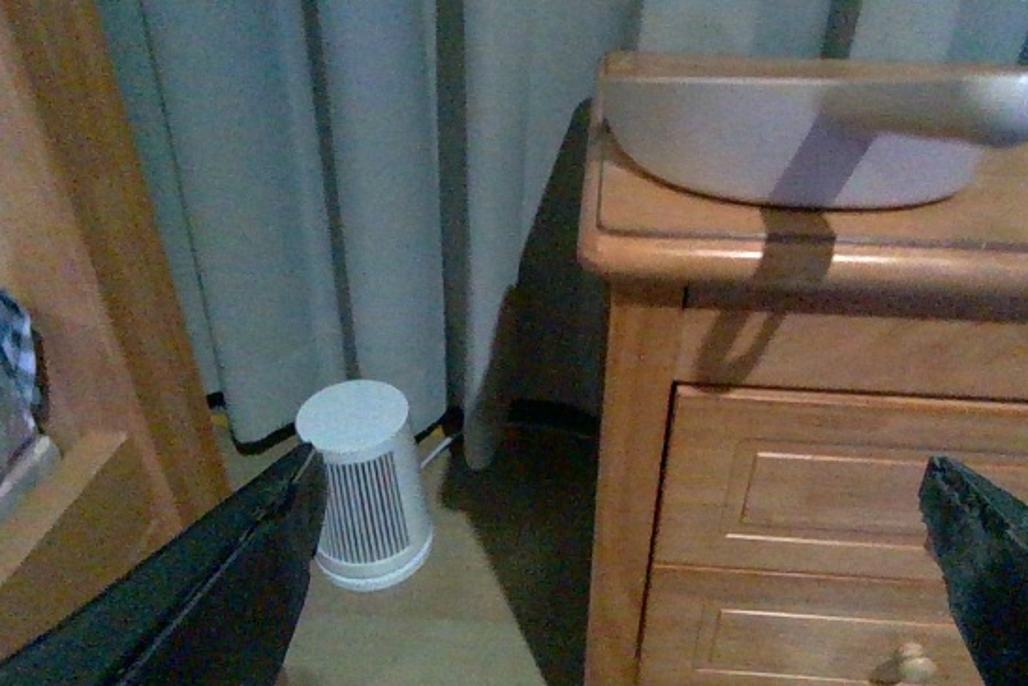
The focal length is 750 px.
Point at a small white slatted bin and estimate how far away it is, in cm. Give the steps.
Location: (367, 482)
Edge pixels: (349, 382), (382, 587)
Size in the image = √((382 − 349)² + (587 − 382)²) = 208 px
Actual size ≈ 21.8 cm
Depth = focal length × actual size ÷ size in the image = 750 × 21.8 ÷ 208 = 78.6 cm
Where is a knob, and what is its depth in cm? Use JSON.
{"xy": [912, 668], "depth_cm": 51.6}
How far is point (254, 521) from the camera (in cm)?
8.3
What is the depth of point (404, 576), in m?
0.80
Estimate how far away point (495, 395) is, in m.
0.87
